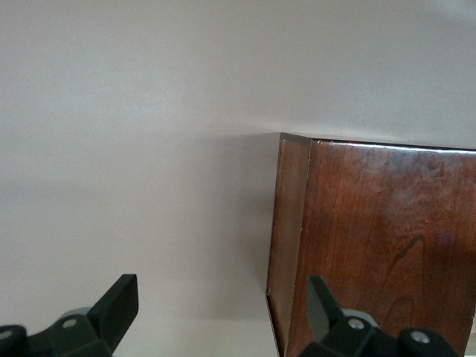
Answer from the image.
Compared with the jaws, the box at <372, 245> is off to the right.
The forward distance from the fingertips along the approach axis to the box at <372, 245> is 8.0 inches.
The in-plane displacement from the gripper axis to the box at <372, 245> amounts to 7.1 inches to the right and 1.5 inches down.
